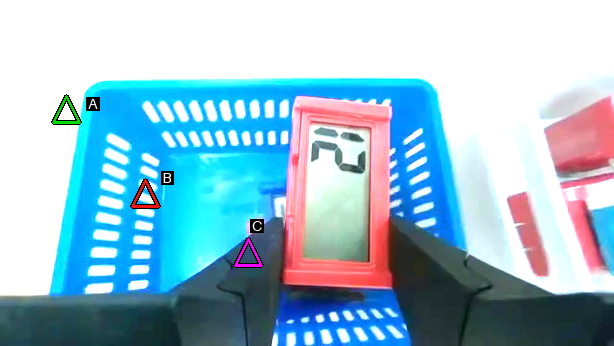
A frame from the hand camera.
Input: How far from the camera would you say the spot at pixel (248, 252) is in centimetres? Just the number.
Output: 8
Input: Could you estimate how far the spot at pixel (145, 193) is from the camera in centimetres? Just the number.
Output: 16
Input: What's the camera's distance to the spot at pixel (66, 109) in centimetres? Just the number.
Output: 19
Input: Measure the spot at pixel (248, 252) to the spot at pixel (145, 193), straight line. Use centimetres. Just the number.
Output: 11
